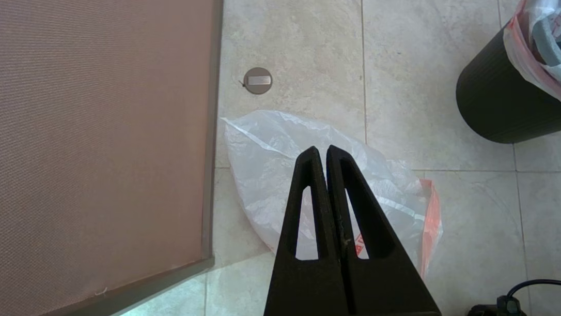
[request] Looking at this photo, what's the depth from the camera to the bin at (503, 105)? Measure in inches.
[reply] Close to 21.7 in.
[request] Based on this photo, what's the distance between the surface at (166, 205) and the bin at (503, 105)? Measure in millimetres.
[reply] Roughly 551 mm.
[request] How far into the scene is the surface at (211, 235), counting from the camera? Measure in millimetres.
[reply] Roughly 619 mm from the viewpoint.
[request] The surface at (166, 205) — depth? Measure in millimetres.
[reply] Estimated at 439 mm.
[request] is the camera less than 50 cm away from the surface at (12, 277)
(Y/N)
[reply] Y
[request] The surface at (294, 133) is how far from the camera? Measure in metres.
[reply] Its depth is about 0.551 m.
